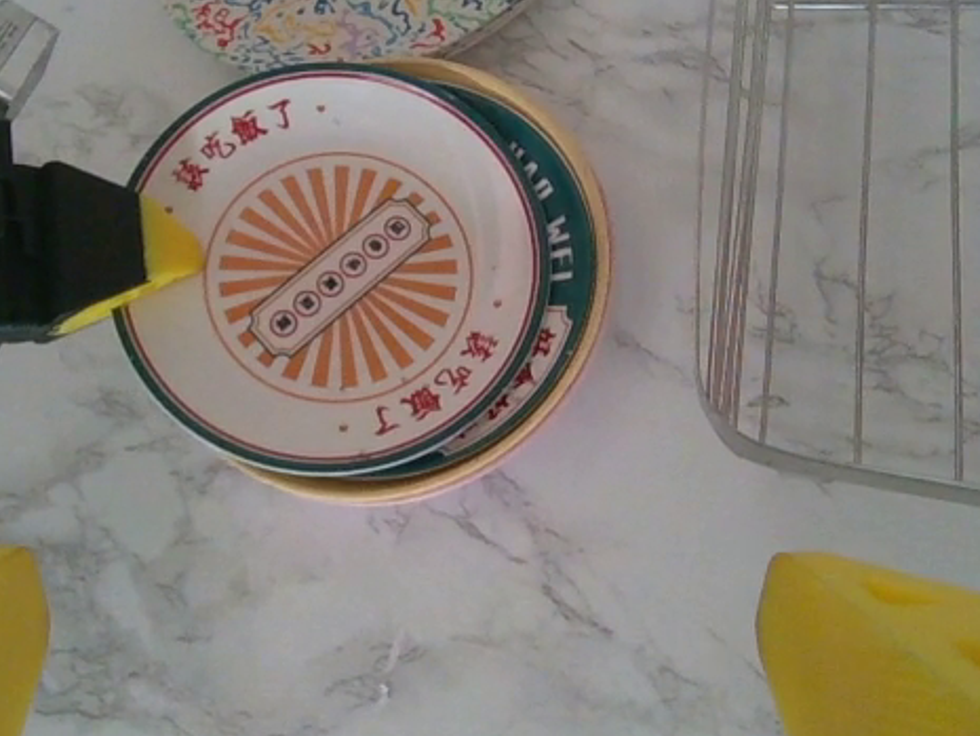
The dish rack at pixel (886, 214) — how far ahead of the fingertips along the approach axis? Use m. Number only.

0.244

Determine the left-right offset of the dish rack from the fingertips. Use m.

0.194 right

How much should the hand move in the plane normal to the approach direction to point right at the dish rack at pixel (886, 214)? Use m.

0.194 right / 0.045 down

